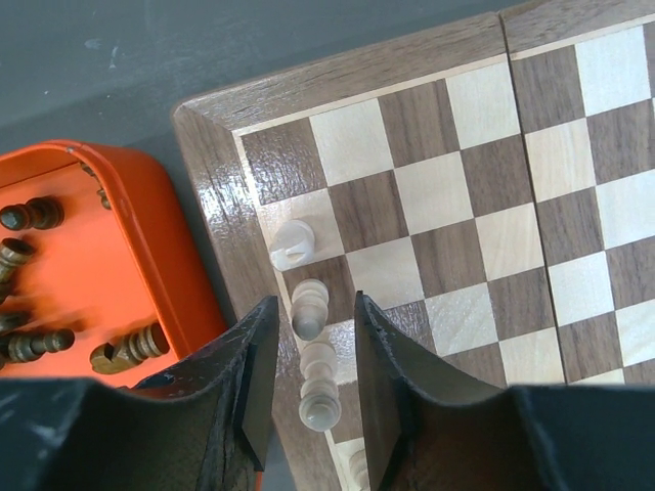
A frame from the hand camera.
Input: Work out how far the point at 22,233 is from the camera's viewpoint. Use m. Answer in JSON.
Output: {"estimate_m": 0.195}
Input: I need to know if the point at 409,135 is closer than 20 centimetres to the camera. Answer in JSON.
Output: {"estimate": true}
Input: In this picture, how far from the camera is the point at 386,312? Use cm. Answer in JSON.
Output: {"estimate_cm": 18.6}
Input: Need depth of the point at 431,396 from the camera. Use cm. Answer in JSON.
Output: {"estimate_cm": 6.1}
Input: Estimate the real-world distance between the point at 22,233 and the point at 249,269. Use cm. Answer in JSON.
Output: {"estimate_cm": 11.7}
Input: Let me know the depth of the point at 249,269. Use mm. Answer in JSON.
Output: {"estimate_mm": 180}
